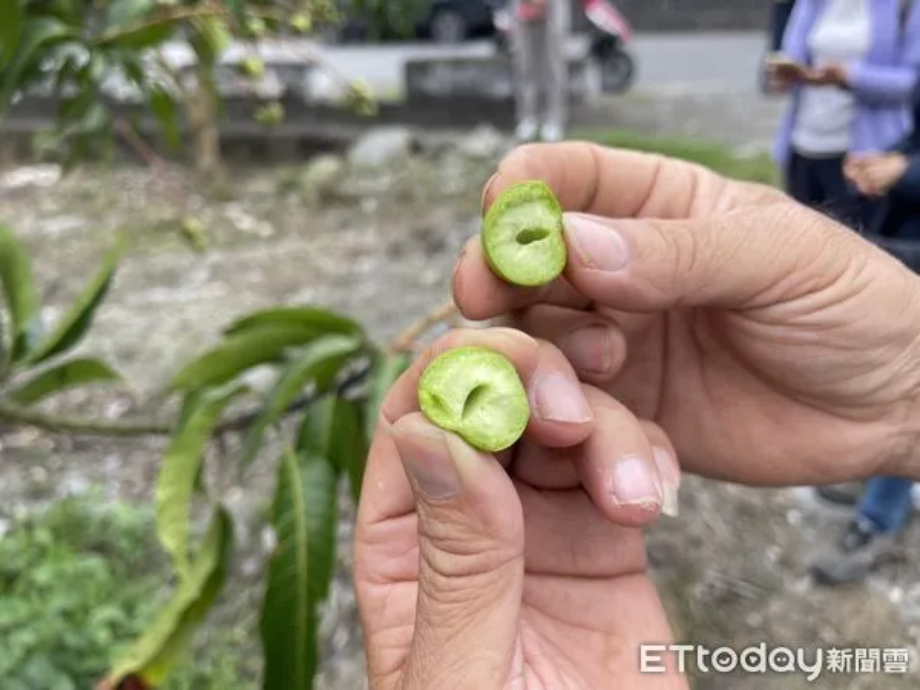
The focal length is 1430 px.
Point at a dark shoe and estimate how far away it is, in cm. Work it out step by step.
Location: (854, 554)
Endpoints: (816, 580), (888, 534)
Apparent span = √((888 − 816)² + (580 − 534)²) = 85 px
Real span ≈ 22.6 cm
Depth = focal length × real span ÷ apparent span = 1430 × 22.6 ÷ 85 = 380.2 cm
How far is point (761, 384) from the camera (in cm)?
257.6
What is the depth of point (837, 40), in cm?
388.6
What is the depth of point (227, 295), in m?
5.612
